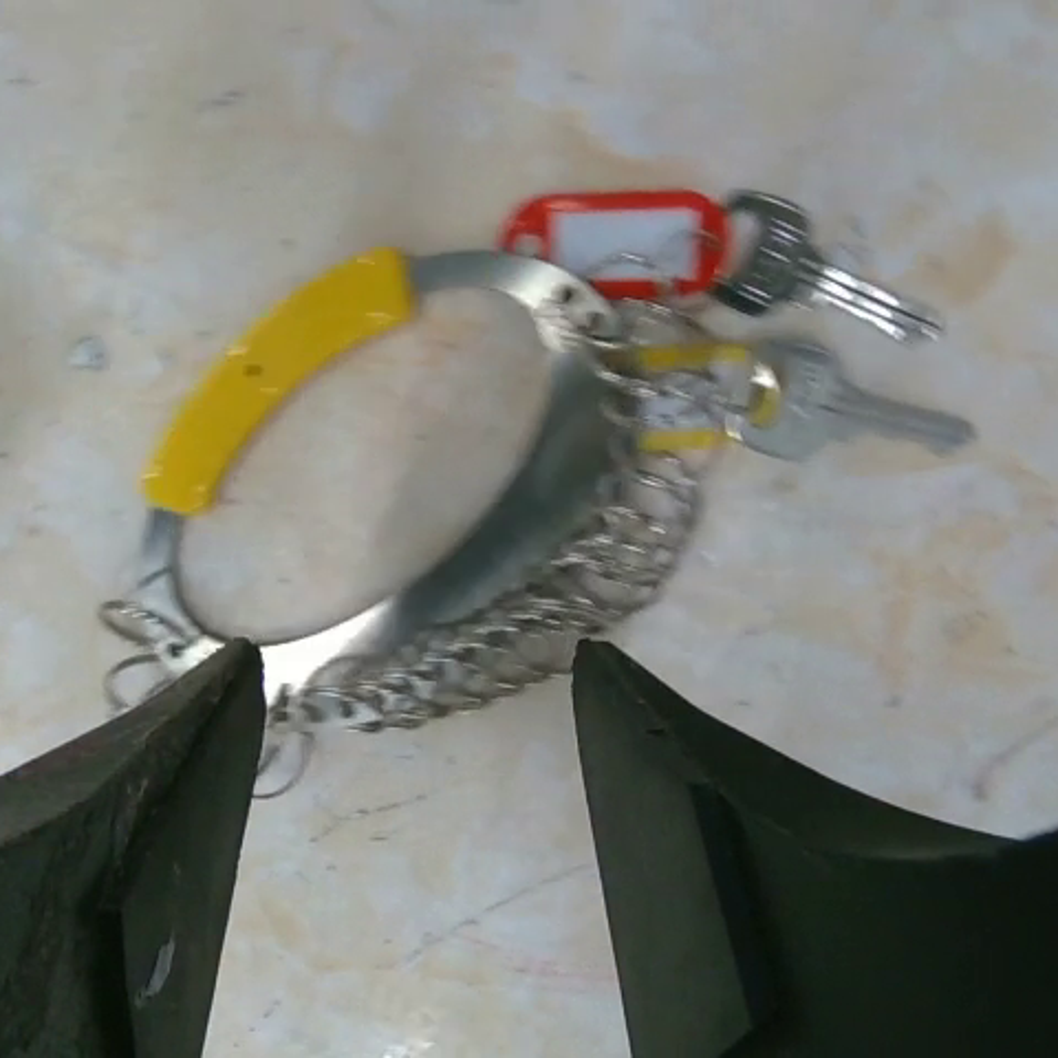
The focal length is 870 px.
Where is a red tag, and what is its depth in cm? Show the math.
Position in the image: (677, 230)
Edge pixels: (501, 244), (726, 244)
Size in pixels = 726 - 501 = 225 px
True size ≈ 4.8 cm
Depth = focal length · true size / size in pixels = 870 · 4.8 / 225 = 18.6 cm
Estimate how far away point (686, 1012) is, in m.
0.09
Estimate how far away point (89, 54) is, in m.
0.19
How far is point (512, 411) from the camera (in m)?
0.20
